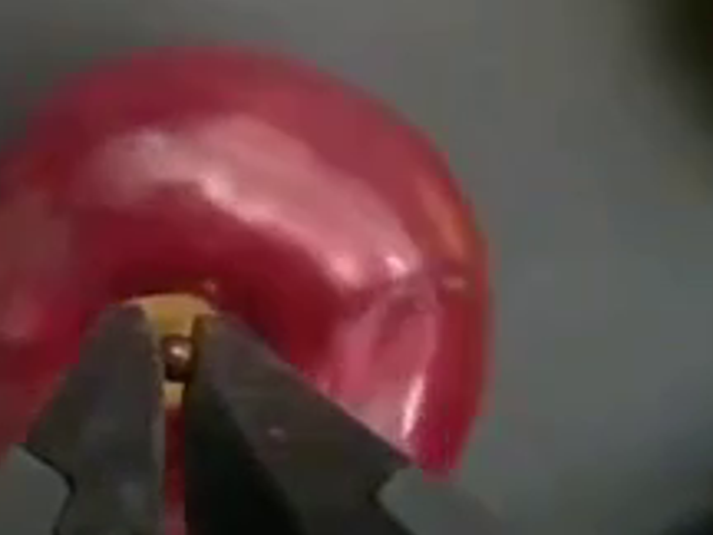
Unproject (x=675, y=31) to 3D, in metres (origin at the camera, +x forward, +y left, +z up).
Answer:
(0.209, -0.055, 0.043)

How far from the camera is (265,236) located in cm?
11.3

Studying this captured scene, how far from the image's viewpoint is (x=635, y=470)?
0.234m

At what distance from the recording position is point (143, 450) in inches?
2.92

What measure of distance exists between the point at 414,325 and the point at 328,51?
0.085m

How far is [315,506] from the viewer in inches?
2.77

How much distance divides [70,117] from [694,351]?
0.150 meters

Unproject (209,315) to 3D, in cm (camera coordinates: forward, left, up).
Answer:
(10.6, 1.5, -0.5)

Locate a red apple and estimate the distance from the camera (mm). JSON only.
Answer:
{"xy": [196, 279], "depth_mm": 111}

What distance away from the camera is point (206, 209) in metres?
0.112

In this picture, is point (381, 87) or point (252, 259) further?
point (381, 87)

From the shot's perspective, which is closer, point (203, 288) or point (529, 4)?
point (203, 288)

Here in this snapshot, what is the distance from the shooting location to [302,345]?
114 mm

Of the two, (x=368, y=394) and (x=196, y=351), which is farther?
(x=368, y=394)

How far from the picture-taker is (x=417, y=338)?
0.119 meters

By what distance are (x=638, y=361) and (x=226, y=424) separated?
0.511 feet

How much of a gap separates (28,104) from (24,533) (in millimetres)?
129

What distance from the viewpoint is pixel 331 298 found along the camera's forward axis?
0.114m
